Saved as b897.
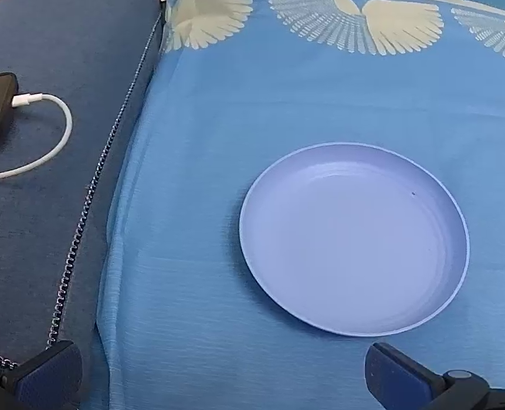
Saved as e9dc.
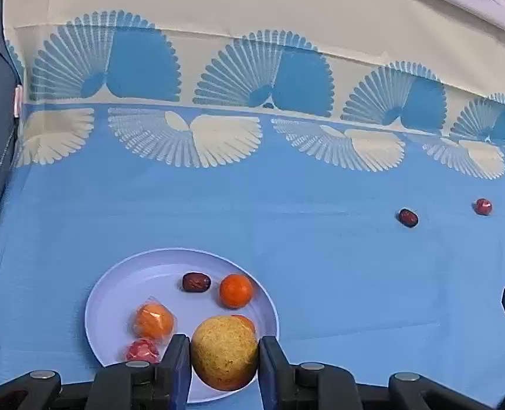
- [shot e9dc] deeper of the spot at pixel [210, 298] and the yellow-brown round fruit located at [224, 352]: The spot at pixel [210, 298]
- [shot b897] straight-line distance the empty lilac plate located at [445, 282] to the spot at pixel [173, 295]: 9.1 inches
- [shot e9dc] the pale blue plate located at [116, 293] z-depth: 18.1 inches
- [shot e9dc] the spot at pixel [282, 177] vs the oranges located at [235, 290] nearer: The oranges located at [235, 290]
